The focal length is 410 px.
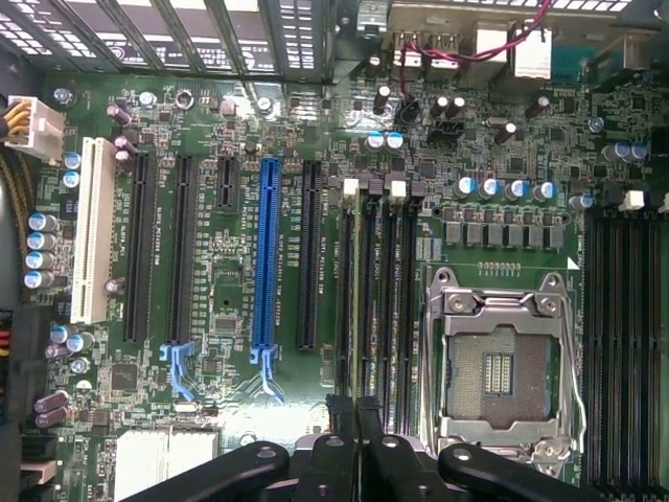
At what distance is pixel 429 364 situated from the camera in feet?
0.662

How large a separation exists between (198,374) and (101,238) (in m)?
0.080

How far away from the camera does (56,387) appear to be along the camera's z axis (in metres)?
0.198

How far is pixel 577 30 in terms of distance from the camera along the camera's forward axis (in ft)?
0.617

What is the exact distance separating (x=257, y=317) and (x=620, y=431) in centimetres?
19.1

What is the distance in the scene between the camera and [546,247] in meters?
0.206

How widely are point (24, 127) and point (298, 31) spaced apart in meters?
0.127

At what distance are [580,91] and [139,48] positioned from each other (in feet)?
0.725

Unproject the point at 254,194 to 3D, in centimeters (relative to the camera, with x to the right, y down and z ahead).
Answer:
(-4.0, -3.1, 20.6)

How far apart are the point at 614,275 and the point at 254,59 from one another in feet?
0.680

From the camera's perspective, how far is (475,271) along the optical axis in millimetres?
208

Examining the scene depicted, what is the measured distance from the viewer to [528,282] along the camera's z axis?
208 mm

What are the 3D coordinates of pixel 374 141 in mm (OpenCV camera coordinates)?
(20, -56, 201)

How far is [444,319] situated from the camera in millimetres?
201

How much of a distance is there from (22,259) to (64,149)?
0.191 ft

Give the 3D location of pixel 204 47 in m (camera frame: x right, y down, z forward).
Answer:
(-0.058, -0.093, 0.183)

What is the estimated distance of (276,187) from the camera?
20.2 centimetres

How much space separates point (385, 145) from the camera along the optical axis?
207 millimetres
